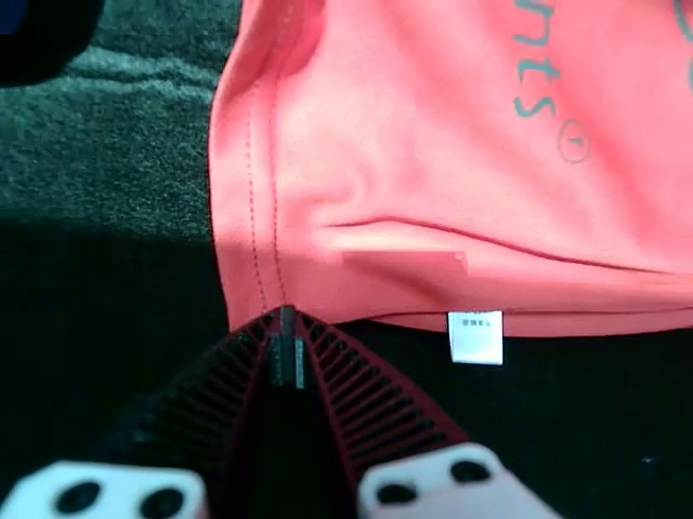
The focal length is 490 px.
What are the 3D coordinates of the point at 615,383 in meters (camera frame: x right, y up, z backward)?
(0.095, -0.044, -0.168)

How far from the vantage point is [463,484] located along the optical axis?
0.07 metres

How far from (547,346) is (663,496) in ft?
0.27

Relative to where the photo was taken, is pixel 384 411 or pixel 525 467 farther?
pixel 525 467

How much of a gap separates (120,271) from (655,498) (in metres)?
0.21

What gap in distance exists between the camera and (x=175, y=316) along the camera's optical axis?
0.526ft

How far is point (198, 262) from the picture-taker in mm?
155

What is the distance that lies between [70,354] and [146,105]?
0.285 feet

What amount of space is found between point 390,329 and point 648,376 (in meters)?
0.09

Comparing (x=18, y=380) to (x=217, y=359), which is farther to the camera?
(x=18, y=380)

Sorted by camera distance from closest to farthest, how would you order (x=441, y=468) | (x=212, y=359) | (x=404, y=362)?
(x=441, y=468) < (x=212, y=359) < (x=404, y=362)

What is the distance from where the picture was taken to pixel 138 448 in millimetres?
82

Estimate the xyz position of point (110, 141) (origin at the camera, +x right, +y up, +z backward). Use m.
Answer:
(-0.065, 0.032, -0.143)

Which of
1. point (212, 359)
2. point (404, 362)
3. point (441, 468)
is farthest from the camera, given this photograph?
point (404, 362)

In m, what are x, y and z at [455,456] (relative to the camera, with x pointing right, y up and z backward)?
(0.019, -0.033, -0.079)

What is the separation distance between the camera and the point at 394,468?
0.08m

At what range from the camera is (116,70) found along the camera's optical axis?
0.450 feet

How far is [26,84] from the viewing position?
138 millimetres

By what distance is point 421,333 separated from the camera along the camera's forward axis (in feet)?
0.52

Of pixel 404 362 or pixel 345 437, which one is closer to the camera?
pixel 345 437

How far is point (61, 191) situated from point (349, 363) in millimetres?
103

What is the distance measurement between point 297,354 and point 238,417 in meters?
0.03

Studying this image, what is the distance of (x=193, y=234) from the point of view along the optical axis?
0.15 meters
